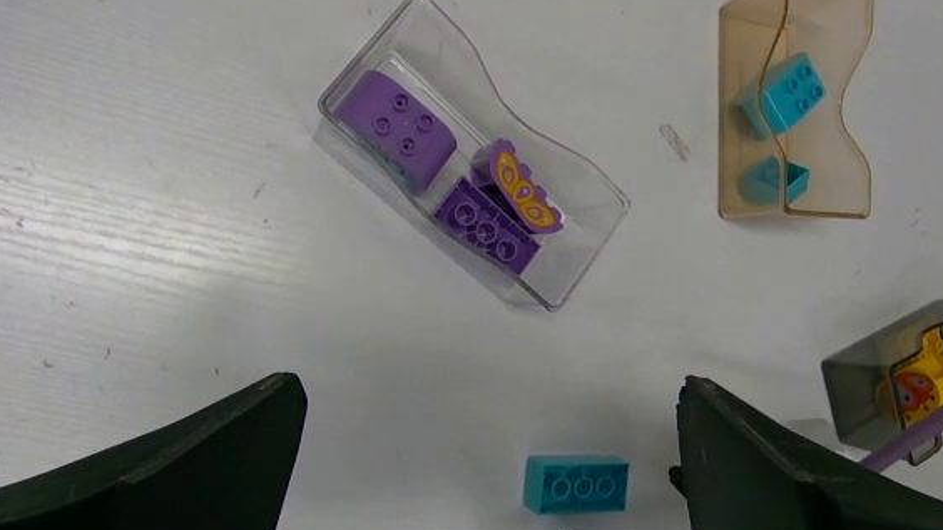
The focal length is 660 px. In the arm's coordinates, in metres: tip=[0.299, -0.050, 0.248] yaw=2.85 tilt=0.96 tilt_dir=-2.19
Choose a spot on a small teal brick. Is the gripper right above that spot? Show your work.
Small teal brick: at (564, 484)
Spot straight below the gripper: (317, 349)
Offset right in the picture ≈ 0.147 m
Offset up in the picture ≈ -0.084 m
Picture right, in the arm's axes = (cos(yaw), sin(yaw)) = (cos(2.85), sin(2.85)) = (-0.958, 0.287)
Picture up, in the arm's axes = (-sin(yaw), cos(yaw)) = (-0.287, -0.958)
Move = offset right × picture right + offset up × picture up = 0.147 × (-0.958, 0.287) + (-0.084) × (-0.287, -0.958) = (-0.117, 0.123) m
New position = tip + move = (0.299, -0.050) + (-0.117, 0.123) = (0.182, 0.073) m
Distance to move = √((-0.117)² + 0.123²) = 0.170 m
Lined up (within 0.02 m)? 0.170 ≥ 0.02, so no
